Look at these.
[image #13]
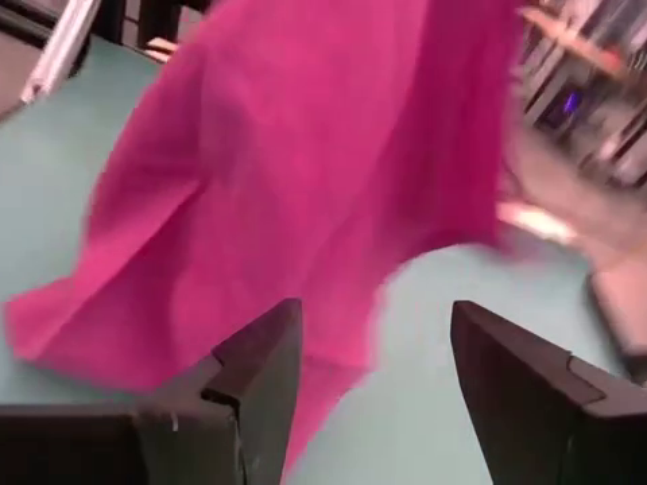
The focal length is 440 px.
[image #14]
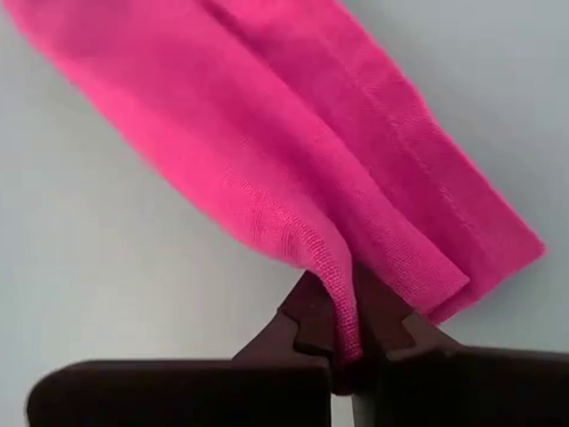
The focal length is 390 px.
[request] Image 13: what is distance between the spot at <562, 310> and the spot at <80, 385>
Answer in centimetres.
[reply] approximately 54.8 cm
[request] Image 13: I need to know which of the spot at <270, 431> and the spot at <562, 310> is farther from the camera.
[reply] the spot at <562, 310>
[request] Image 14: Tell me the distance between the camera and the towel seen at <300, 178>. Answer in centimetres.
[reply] approximately 12.4 cm
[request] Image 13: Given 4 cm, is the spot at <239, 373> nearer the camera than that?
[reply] no
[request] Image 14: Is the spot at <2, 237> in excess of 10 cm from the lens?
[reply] yes
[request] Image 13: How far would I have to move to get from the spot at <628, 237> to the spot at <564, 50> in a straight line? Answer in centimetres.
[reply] approximately 209.6 cm
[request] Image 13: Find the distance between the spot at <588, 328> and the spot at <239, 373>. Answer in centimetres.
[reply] approximately 61.5 cm
